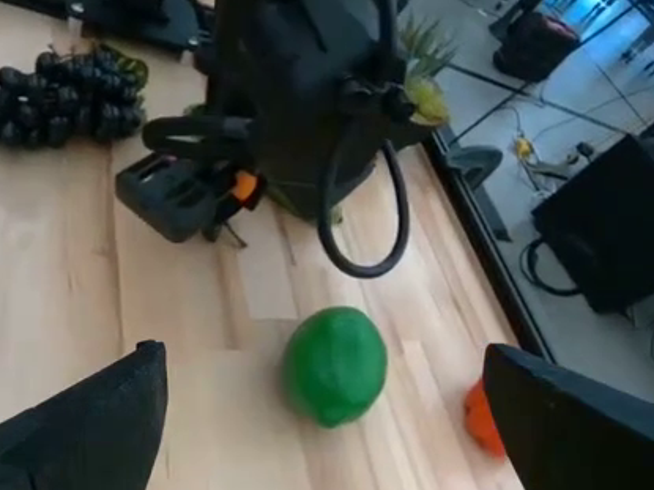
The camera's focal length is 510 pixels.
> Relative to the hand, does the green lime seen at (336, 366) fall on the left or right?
right
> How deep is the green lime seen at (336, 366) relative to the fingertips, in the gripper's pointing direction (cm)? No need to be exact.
18
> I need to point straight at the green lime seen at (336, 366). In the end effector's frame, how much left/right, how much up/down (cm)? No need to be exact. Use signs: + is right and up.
[2, -11]
